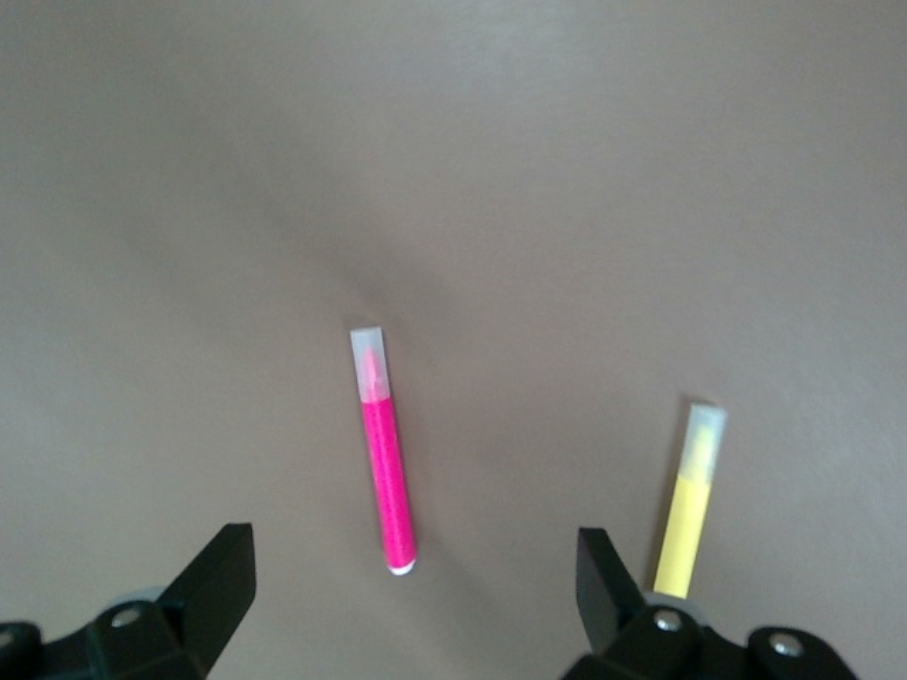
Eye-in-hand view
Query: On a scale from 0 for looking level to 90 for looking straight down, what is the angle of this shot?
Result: 75°
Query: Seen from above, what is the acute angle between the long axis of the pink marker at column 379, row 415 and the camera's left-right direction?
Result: 82°
